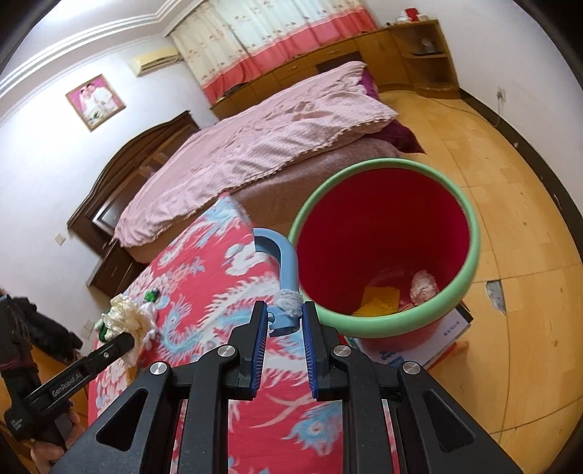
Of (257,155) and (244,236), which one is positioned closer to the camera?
(244,236)

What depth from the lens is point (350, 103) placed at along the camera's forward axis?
551 millimetres

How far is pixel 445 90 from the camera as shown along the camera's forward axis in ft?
4.130

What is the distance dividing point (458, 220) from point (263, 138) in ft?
2.356

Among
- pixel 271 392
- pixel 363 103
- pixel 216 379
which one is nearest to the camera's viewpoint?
pixel 216 379

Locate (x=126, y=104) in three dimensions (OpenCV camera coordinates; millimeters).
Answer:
(-1838, -1672, 1677)

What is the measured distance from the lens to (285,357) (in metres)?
0.172

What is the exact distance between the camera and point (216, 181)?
2.723ft

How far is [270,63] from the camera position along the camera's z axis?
89.75 inches

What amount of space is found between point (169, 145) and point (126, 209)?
1.016 metres

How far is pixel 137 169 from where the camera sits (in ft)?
6.001

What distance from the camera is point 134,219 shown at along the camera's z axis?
1.367 m

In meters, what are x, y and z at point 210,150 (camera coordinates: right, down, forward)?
(-0.533, -0.696, 1.413)

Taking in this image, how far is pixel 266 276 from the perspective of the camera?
24.8 centimetres

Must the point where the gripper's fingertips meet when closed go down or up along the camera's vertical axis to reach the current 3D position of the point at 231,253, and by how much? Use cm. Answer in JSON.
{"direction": "up", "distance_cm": 3.2}

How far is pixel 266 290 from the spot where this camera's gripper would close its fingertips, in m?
0.106

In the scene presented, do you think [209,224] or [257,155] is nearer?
[209,224]

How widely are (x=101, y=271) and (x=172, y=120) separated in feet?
6.556

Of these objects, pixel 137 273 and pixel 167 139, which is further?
pixel 167 139

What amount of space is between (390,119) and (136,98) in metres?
2.834

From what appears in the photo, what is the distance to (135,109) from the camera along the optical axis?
1.789 meters

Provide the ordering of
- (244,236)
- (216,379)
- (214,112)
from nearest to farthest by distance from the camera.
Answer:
(216,379), (244,236), (214,112)

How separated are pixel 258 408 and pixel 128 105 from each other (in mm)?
2969

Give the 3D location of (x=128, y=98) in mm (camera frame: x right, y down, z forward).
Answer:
(-1845, -1762, 1679)

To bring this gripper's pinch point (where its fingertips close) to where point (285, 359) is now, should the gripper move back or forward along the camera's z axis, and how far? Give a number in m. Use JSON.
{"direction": "forward", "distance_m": 0.042}

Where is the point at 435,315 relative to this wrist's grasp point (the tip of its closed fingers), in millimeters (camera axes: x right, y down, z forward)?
(121, 17, 22)

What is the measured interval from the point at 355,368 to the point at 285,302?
0.055 metres
